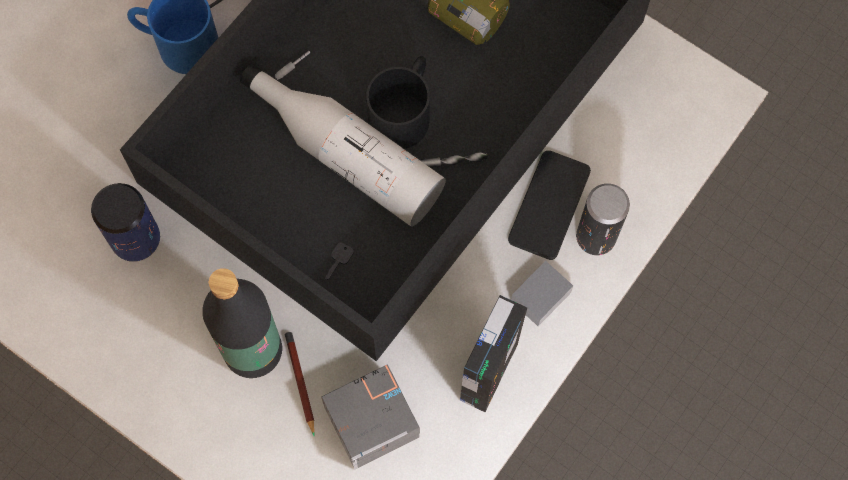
pixel (358,388) range from camera = 1.79 m.
sensor-to-bottle @ (352,148) distance = 1.87 m.
pixel (239,56) camera depth = 1.94 m.
depth reading for the phone @ (549,205) = 1.92 m.
the block @ (542,293) depth estimate = 1.86 m.
the can @ (125,222) z distance from camera = 1.79 m.
viewer distance to pixel (258,47) = 1.97 m.
